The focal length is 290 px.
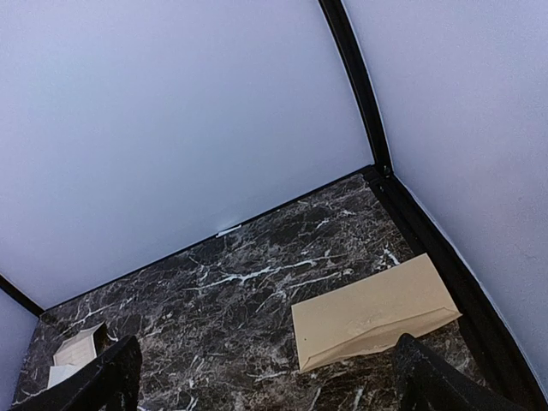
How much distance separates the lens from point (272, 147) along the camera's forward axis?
0.571 metres

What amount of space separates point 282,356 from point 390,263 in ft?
0.682

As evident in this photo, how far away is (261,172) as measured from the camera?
1.967ft

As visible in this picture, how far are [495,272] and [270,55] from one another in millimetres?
479

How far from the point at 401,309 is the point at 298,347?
0.149 m

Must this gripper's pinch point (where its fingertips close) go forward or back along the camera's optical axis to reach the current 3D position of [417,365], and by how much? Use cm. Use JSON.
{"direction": "back", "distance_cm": 1.9}

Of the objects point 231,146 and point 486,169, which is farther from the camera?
point 231,146

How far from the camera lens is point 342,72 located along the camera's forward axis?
497mm

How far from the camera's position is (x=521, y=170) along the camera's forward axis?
0.185 metres

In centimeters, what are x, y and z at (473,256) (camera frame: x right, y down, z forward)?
(28.0, 6.8, 32.6)

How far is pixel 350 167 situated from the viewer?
2.011 ft

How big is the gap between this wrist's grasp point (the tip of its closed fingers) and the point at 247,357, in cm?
34.9

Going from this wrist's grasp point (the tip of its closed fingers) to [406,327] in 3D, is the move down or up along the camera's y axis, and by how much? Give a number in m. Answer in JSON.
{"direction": "down", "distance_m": 0.101}

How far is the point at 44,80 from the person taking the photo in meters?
0.422

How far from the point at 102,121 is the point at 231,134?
0.851ft

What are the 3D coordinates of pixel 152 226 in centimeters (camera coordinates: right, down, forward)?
(-26.5, 4.7, 65.2)

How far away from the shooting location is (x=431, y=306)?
32.2 cm

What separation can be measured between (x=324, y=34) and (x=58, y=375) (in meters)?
0.944

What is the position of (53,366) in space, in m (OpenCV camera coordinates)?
(-0.559, 0.419, 0.551)

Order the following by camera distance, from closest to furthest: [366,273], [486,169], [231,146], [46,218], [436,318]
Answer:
[486,169] → [436,318] → [366,273] → [231,146] → [46,218]

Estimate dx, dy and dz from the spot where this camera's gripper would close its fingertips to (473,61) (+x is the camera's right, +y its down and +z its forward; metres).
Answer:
(0.179, -0.177, 0.095)

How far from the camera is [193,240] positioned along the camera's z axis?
2.260 ft

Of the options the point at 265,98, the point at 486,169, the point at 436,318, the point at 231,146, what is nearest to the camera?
the point at 486,169

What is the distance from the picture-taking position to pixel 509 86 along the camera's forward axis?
15.9 cm

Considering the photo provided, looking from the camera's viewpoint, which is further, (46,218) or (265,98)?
(46,218)

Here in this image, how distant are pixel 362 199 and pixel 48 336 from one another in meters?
0.944
